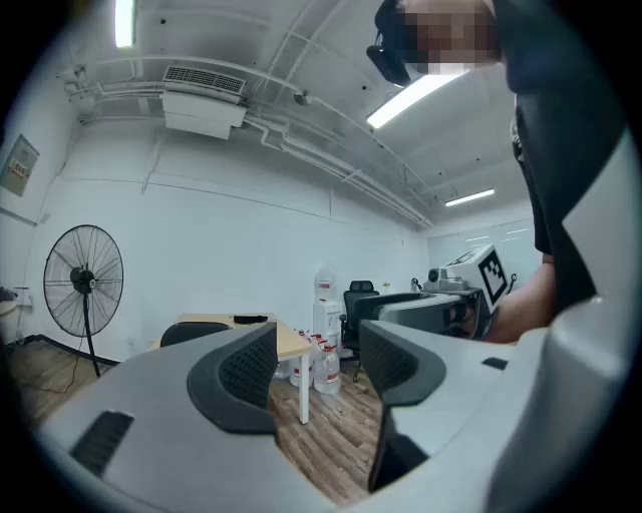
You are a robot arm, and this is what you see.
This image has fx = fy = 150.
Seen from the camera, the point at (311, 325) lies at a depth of 218 cm.
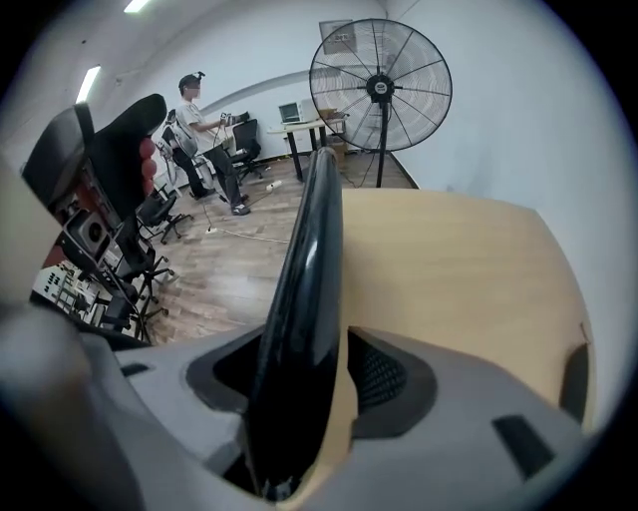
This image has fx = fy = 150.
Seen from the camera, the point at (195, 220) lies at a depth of 209 cm.
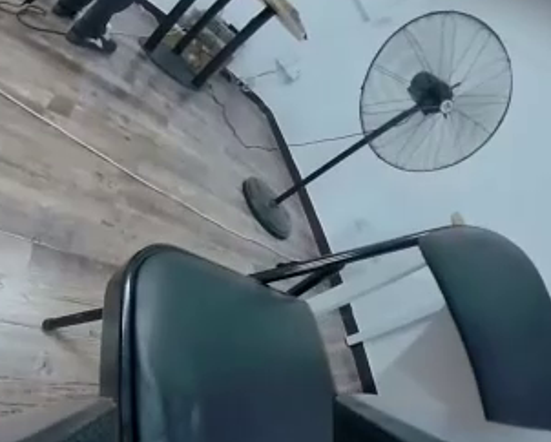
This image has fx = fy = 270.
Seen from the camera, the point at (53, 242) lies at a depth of 55 cm.
